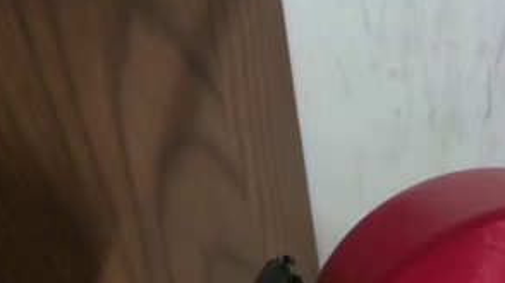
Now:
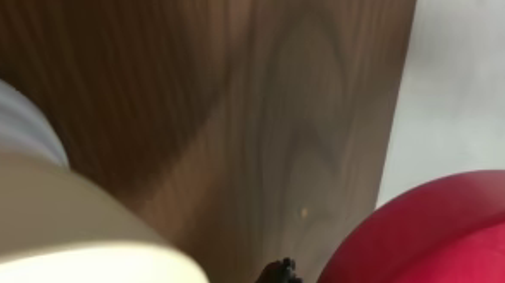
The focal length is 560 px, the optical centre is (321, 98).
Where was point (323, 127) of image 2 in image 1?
[236, 241]
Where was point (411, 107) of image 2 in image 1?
[322, 198]
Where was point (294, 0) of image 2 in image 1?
[164, 136]
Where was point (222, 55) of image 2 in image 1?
[103, 205]
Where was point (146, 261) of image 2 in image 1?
out of view
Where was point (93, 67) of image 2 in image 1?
out of view
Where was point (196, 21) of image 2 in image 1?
[66, 182]
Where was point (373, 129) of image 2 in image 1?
[292, 228]
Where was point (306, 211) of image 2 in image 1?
out of view
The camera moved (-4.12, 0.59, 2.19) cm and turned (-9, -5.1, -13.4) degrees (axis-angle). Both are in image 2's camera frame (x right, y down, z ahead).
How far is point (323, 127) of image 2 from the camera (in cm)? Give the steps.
In image 1: (236, 241)
Lens distortion: small
Corrected for the turn = (236, 241) rotated by (9, 5.1, 13.4) degrees = (268, 133)
Parallax in x = 268 − 323 = -55 px
Pixels from centre = 268 − 321 = -53 px
Depth = (focal length × move right − pixels from centre × move ahead) ÷ parallax = (560 × (-4.12) − (-53) × 2.19) ÷ (-55) = (-2307.2 − (-116.07)) ÷ (-55) = -2191.13 ÷ (-55) = 39.8 cm
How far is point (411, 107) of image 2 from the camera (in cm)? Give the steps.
In image 1: (322, 198)
Lens distortion: small
Corrected for the turn = (322, 198) rotated by (9, 5.1, 13.4) degrees = (358, 113)
Parallax in x = 358 − 411 = -53 px
Pixels from centre = 358 − 321 = 37 px
Depth = (focal length × move right − pixels from centre × move ahead) ÷ parallax = (560 × (-4.12) − 37 × 2.19) ÷ (-53) = (-2307.2 − 81.03) ÷ (-53) = -2388.23 ÷ (-53) = 45.1 cm
